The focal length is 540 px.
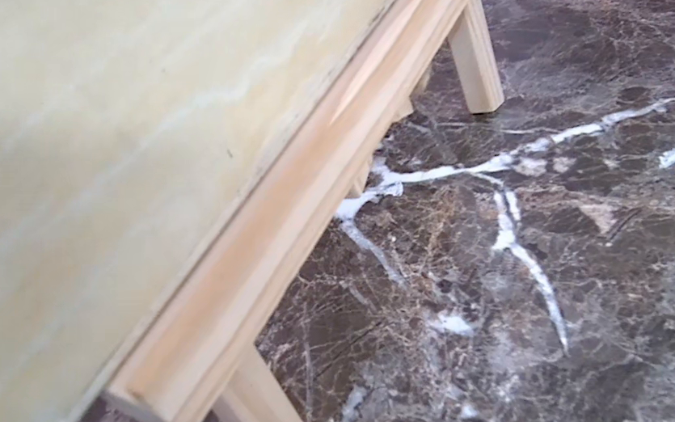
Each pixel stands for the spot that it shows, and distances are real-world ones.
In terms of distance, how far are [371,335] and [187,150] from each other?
0.107 m

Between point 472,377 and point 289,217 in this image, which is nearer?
point 289,217

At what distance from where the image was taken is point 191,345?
0.094 meters

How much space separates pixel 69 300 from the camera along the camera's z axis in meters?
0.085

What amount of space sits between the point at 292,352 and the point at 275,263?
8.6 centimetres

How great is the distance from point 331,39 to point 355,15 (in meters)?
0.012

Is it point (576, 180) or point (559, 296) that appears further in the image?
point (576, 180)

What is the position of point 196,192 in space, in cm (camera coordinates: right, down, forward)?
(-2.7, -0.3, 10.5)

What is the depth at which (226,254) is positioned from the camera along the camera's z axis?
0.105 m

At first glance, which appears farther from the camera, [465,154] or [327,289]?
[465,154]

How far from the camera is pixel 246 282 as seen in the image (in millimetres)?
103

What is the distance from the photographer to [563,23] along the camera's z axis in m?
0.309

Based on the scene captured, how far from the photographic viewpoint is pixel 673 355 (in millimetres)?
179

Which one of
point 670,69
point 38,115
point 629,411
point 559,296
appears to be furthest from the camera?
point 670,69

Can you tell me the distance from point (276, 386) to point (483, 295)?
0.092 metres

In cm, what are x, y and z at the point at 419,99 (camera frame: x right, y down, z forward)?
(3.9, -4.8, 27.1)

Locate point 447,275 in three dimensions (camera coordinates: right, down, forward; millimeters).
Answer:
(41, 24, 204)

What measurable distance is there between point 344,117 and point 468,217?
0.109 m

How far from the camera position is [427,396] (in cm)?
17.3

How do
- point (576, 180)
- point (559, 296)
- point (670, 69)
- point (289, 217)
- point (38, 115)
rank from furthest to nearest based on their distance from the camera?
1. point (670, 69)
2. point (576, 180)
3. point (559, 296)
4. point (289, 217)
5. point (38, 115)

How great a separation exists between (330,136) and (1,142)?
66 mm

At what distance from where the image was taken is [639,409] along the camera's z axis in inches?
6.59

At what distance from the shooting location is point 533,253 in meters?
0.209
